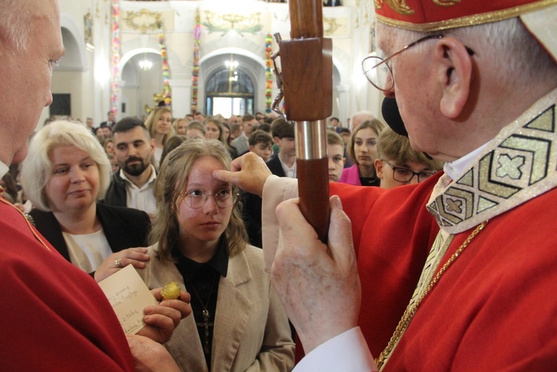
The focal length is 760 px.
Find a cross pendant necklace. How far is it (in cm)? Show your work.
Location: (205, 318)
Opposite edges: (206, 354), (211, 283)
Apparent size = √((211 - 206)² + (354 - 283)²) = 71 px
Physical size ≈ 13.2 cm
Distance from the camera = focal length × physical size / apparent size = 760 × 13.2 / 71 = 141.3 cm
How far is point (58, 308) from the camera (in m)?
0.959
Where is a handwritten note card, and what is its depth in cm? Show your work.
Location: (128, 297)
Opposite edges: (119, 270), (138, 331)
Apparent size = √((138 - 119)² + (331 - 270)²) = 64 px
Physical size ≈ 10.1 cm
Distance from the camera = focal length × physical size / apparent size = 760 × 10.1 / 64 = 119.9 cm
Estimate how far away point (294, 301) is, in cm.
97.2
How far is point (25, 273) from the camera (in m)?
0.939
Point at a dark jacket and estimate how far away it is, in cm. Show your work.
Location: (110, 221)
Opposite edges: (37, 228), (150, 227)
Apparent size = √((150 - 37)² + (228 - 227)²) = 113 px
Physical size ≈ 25.2 cm
Distance from the camera = focal length × physical size / apparent size = 760 × 25.2 / 113 = 169.5 cm
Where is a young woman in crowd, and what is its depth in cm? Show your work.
Location: (215, 269)
Opposite edges: (177, 149), (246, 370)
Apparent size = √((246 - 177)² + (370 - 149)²) = 232 px
Physical size ≈ 44.0 cm
Distance from the camera = focal length × physical size / apparent size = 760 × 44.0 / 232 = 144.1 cm
